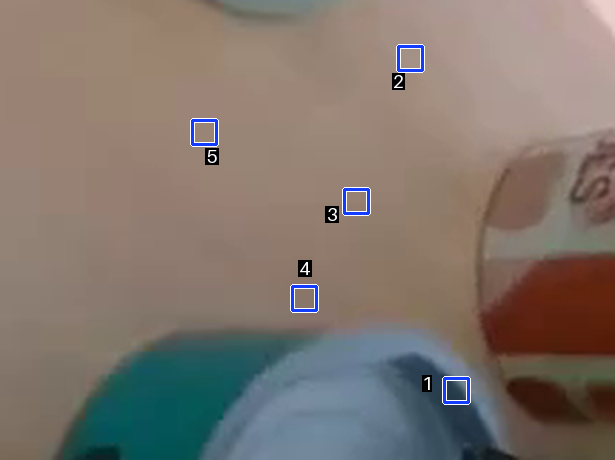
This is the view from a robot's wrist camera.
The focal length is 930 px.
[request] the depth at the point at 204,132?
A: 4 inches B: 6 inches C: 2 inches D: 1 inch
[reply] B: 6 inches
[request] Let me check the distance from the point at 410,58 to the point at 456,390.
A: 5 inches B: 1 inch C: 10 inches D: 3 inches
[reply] D: 3 inches
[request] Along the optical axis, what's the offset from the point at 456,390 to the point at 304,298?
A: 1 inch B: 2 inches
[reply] A: 1 inch
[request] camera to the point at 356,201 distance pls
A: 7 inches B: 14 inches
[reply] A: 7 inches
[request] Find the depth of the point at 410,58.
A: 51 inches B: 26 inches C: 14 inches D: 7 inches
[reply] D: 7 inches
